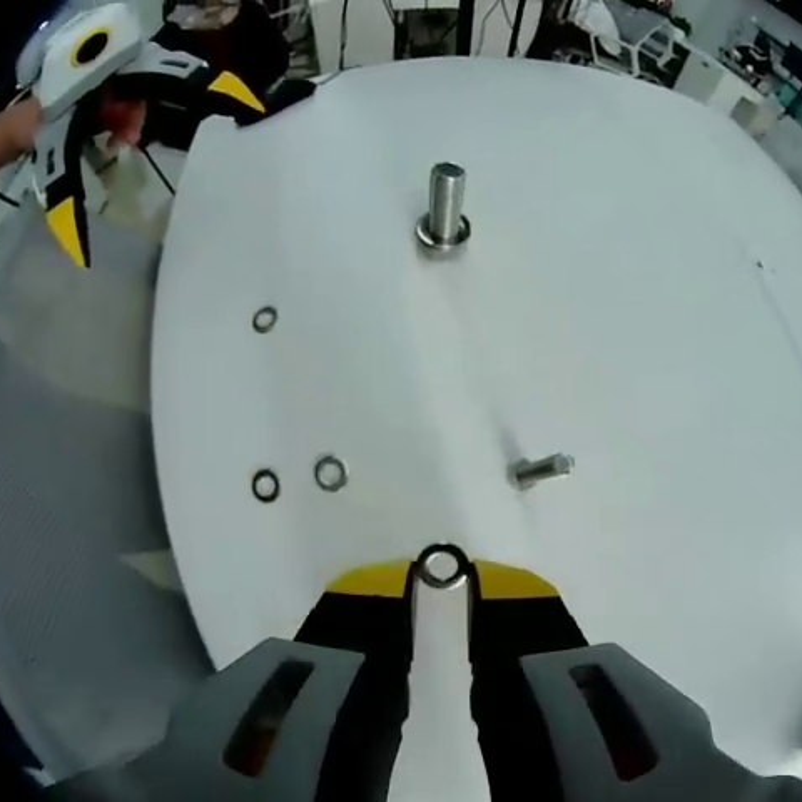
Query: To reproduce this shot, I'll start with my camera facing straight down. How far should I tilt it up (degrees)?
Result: 17
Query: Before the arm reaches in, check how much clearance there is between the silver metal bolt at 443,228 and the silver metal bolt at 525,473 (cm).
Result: 13.1
